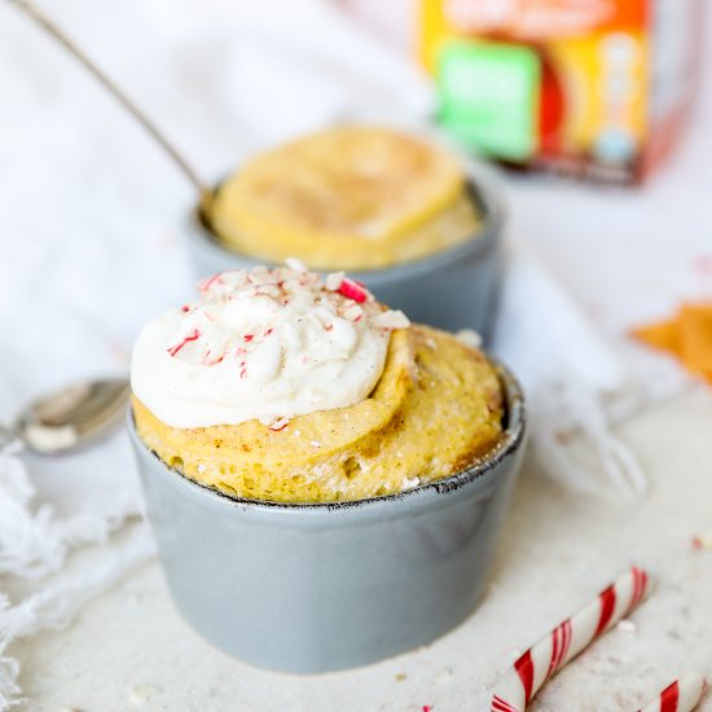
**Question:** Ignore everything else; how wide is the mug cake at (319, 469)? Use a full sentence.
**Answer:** To grasp the mug cake at (319, 469), the gripper must open about 9.1 cm.

